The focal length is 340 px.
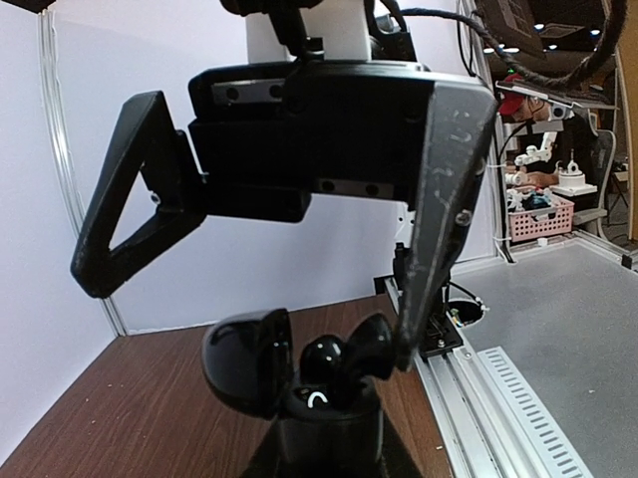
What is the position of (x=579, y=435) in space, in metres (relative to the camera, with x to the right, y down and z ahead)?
(0.268, 0.199, 0.249)

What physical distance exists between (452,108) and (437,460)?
1.127 ft

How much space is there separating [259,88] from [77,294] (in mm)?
827

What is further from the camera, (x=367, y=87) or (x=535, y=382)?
(x=535, y=382)

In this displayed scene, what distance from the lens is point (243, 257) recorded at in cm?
72.6

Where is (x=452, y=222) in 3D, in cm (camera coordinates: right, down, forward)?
(2.9, -0.6, 7.4)

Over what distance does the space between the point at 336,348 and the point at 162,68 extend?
0.791 metres

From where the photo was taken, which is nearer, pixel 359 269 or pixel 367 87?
pixel 367 87

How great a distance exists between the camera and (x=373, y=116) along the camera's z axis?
0.348ft

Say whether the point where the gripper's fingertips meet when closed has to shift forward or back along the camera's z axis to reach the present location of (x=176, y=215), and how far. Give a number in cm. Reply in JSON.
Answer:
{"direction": "forward", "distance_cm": 4.2}

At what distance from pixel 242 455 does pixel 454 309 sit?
0.423m

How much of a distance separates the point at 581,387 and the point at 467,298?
29.8 centimetres

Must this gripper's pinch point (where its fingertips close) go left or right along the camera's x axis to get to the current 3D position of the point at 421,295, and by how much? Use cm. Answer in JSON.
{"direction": "right", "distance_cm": 1.8}

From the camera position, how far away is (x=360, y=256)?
72.4cm

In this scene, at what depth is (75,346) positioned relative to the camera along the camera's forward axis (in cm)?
61.6

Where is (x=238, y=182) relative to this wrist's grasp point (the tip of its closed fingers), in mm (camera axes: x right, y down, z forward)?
(-41, -83, 53)

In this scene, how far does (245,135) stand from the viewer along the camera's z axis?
131mm

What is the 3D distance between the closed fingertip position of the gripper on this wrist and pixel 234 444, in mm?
361

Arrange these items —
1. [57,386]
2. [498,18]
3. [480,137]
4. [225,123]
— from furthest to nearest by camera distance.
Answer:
[57,386], [498,18], [225,123], [480,137]

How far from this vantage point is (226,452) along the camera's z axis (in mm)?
357

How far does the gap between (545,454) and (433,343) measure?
0.821 ft

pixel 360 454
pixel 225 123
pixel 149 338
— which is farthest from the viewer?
pixel 149 338

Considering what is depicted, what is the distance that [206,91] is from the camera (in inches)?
5.02

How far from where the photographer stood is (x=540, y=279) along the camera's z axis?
1.908 ft

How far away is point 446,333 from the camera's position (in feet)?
1.630

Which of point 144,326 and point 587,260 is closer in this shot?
point 587,260

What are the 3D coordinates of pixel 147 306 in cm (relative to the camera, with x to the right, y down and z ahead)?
(-46.8, 14.8, 77.4)
